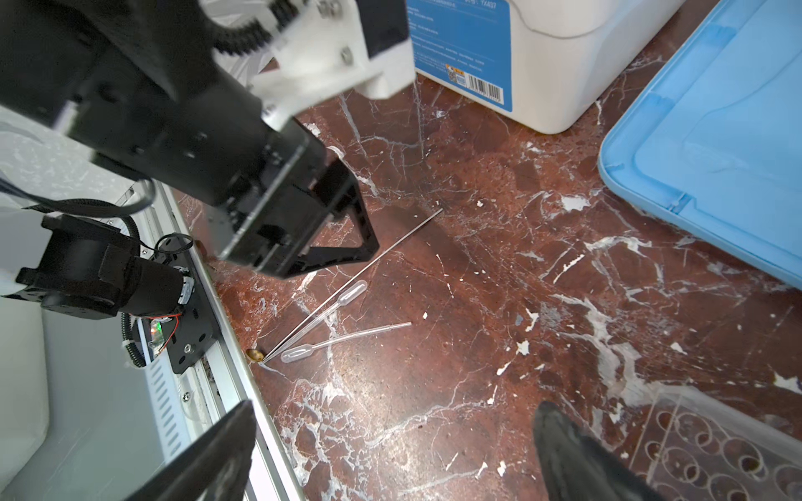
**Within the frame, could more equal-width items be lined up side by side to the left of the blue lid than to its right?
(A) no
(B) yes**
(B) yes

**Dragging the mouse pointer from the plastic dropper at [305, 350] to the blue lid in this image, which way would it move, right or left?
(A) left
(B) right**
(B) right

